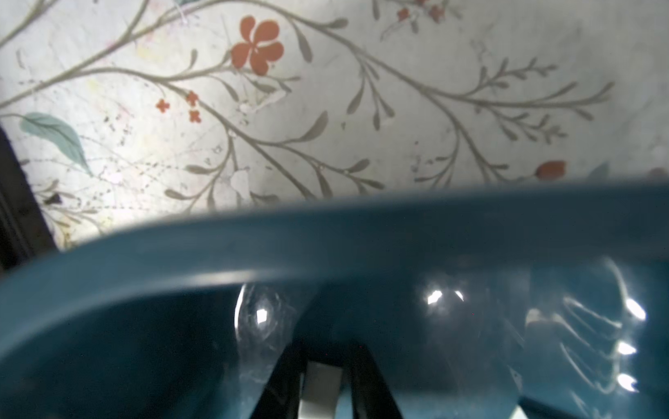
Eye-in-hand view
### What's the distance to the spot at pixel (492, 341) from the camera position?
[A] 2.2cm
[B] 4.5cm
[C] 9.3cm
[C]

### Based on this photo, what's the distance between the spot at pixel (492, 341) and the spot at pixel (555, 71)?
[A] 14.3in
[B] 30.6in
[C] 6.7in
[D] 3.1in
[D]

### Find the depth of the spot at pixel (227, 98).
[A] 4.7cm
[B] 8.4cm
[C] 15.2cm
[B]

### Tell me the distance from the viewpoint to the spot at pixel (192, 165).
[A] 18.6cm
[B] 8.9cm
[B]

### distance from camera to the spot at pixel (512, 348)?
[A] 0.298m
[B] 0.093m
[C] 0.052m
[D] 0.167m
[B]

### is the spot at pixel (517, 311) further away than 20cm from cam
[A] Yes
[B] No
[B]

